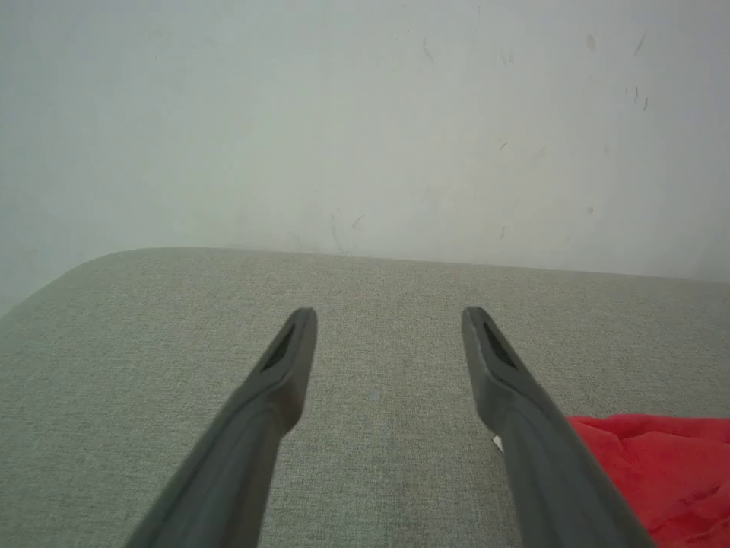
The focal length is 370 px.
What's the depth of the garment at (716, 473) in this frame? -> 0.171 m
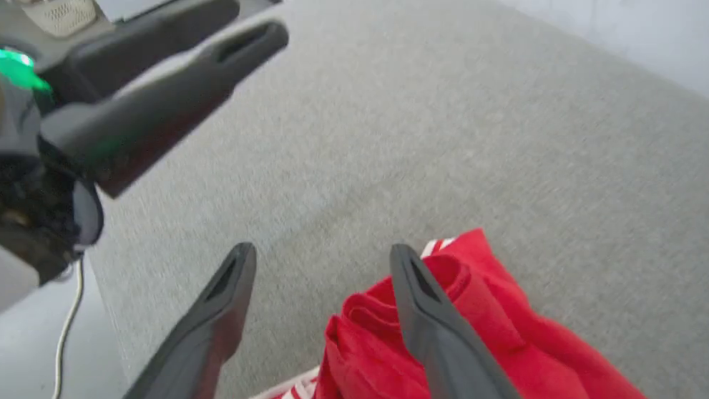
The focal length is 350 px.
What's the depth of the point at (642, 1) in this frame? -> 0.408 m
